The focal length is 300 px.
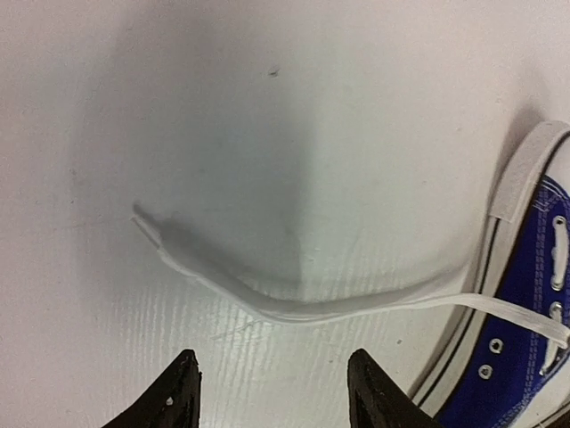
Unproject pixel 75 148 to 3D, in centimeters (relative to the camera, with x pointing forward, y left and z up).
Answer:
(11.3, 9.0, 2.7)

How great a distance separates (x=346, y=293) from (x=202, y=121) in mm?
108

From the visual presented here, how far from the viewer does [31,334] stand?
4.68 inches

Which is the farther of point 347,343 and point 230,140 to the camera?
point 347,343

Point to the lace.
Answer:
(303, 309)

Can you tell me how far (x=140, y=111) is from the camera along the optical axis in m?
0.117

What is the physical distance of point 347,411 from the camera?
0.539 feet

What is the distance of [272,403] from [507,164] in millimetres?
212

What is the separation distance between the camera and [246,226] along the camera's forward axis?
0.437 ft

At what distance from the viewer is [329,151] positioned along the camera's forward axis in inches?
5.34

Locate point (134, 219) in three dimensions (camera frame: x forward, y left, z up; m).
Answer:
(0.123, 0.063, -0.005)

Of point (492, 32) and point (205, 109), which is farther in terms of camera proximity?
point (492, 32)

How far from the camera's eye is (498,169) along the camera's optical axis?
0.523 feet

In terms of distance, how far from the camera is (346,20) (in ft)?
0.419

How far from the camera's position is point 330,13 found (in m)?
0.126

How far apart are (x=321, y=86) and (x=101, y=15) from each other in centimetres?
11.1

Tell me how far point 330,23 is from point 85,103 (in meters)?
0.120

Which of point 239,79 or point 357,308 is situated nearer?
point 239,79
